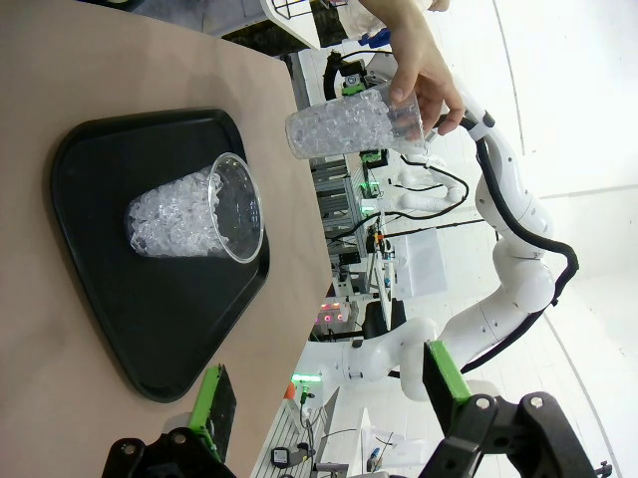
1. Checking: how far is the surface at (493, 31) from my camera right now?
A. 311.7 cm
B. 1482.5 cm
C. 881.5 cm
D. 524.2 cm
A.
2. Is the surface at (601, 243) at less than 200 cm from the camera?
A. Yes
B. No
B.
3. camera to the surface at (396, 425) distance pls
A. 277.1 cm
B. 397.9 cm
A.
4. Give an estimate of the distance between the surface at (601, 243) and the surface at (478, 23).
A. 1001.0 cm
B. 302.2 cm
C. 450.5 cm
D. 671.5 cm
B.
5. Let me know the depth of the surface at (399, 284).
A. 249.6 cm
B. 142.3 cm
A.
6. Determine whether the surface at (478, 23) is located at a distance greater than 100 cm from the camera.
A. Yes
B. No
A.
